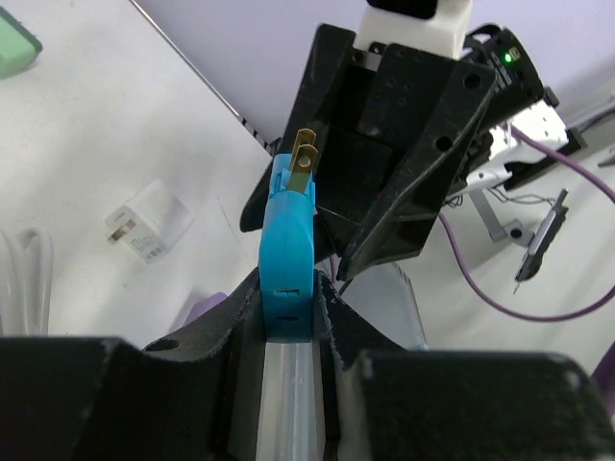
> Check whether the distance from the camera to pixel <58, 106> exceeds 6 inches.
Yes.
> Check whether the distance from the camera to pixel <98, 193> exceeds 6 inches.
Yes.
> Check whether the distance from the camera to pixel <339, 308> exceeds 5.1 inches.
No.
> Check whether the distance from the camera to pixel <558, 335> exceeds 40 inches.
Yes.
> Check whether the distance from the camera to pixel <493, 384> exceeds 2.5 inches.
No.
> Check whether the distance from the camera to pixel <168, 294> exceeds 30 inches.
No.
